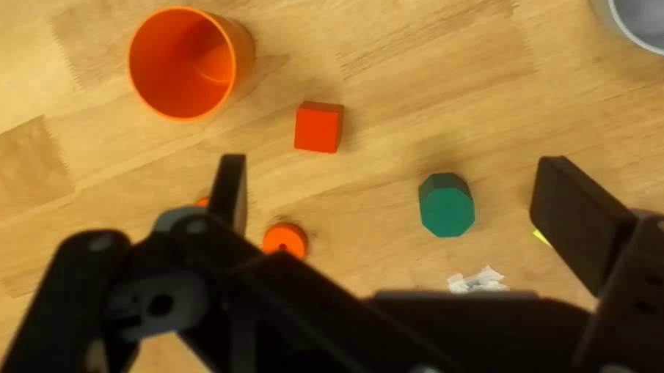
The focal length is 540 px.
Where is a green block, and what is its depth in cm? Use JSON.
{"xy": [448, 212], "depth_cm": 38.3}
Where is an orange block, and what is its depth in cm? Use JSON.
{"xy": [318, 132], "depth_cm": 40.2}
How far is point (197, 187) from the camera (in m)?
0.47
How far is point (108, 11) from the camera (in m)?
0.45
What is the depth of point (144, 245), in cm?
11.6
